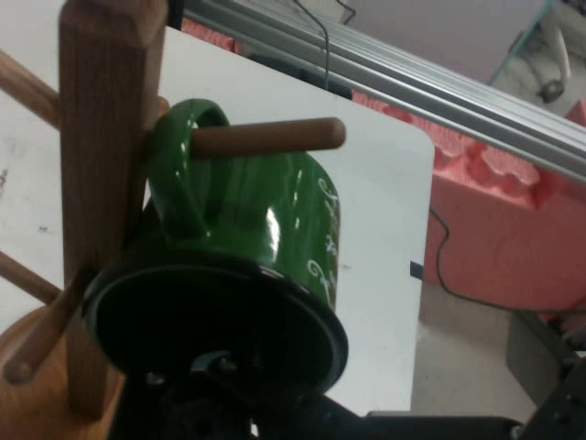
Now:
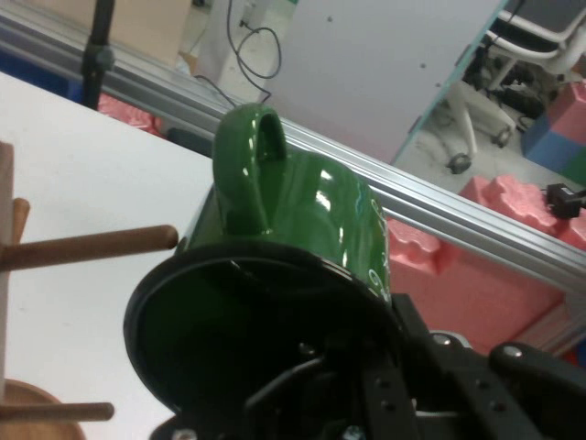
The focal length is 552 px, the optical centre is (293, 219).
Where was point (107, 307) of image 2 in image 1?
hidden
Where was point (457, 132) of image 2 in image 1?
[549, 56]
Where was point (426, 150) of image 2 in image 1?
[514, 77]
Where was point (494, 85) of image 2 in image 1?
out of view
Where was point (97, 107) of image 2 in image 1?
[180, 29]
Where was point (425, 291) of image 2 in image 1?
[520, 226]
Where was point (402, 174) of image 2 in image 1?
[504, 96]
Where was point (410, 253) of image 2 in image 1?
[506, 185]
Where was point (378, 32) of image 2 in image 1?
out of view
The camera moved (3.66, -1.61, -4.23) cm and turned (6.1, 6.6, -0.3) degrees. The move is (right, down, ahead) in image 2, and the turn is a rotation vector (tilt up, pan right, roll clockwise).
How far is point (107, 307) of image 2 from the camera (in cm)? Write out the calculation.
In image 1: hidden, so can't triangulate
Depth by eye: about 50.6 cm
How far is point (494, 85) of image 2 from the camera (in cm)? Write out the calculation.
In image 1: out of view, so can't triangulate
Depth by eye: about 274.4 cm
